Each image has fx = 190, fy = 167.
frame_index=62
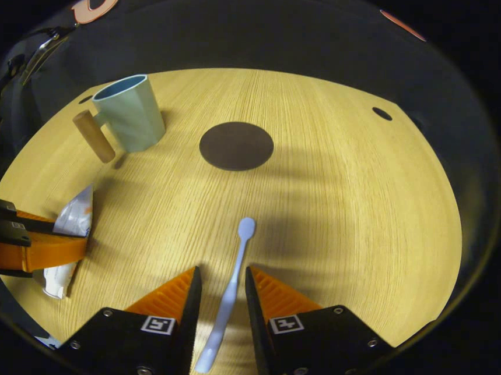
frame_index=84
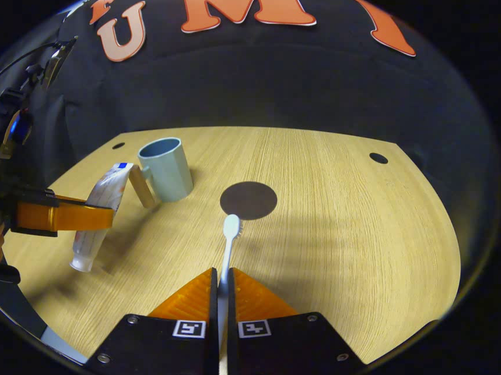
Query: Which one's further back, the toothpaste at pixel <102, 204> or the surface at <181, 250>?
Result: The surface at <181, 250>.
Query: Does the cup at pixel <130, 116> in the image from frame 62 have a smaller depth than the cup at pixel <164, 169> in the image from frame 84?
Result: Yep.
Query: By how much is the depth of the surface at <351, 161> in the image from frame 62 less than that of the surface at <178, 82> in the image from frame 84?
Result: 28.4 centimetres.
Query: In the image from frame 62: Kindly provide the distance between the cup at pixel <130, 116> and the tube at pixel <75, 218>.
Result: 14.3 centimetres.
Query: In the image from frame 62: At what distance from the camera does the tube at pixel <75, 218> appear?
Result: 13.0 centimetres.
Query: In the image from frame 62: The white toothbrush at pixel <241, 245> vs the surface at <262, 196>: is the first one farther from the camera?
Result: Nope.
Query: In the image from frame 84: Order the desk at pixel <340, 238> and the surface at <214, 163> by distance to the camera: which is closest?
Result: The desk at pixel <340, 238>.
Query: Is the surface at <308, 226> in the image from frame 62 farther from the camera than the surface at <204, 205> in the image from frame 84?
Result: Nope.
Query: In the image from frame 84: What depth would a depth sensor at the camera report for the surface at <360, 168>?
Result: 38.4 centimetres.
